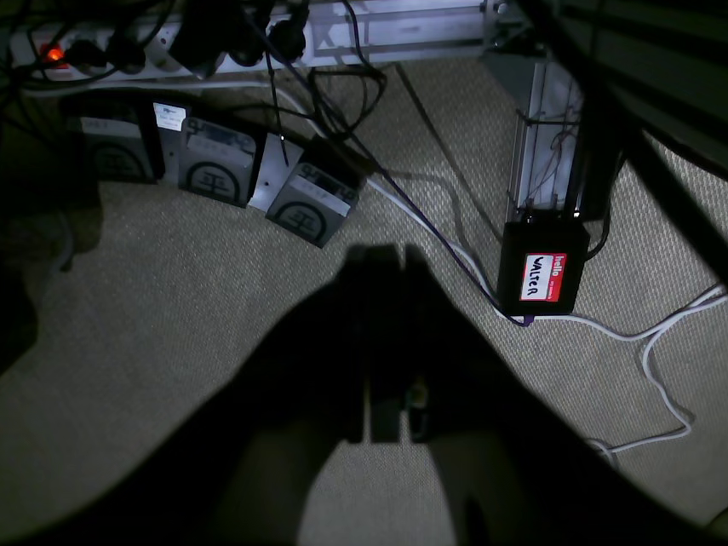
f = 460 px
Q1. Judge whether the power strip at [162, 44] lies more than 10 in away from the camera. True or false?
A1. true

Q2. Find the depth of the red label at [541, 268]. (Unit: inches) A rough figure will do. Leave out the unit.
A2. 23

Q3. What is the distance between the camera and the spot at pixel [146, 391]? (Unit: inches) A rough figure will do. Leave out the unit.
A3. 35

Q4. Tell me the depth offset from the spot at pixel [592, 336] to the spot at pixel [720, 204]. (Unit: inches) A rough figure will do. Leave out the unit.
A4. -5

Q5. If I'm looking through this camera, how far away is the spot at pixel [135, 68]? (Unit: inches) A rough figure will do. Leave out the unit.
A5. 19

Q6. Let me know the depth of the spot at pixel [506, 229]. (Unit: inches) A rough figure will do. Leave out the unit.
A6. 23

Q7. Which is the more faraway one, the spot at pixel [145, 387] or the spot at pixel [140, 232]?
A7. spot at pixel [145, 387]

